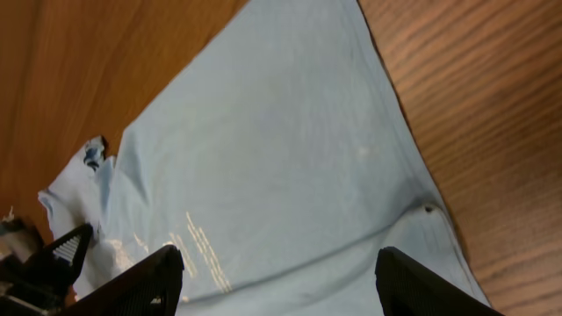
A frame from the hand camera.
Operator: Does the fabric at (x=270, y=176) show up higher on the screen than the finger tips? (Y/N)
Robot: Y
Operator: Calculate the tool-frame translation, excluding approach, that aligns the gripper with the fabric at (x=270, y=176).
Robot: left by 0.9 cm / down by 5.7 cm
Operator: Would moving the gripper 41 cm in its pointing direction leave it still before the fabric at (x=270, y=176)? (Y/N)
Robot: N
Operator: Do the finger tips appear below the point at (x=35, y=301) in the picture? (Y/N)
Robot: N
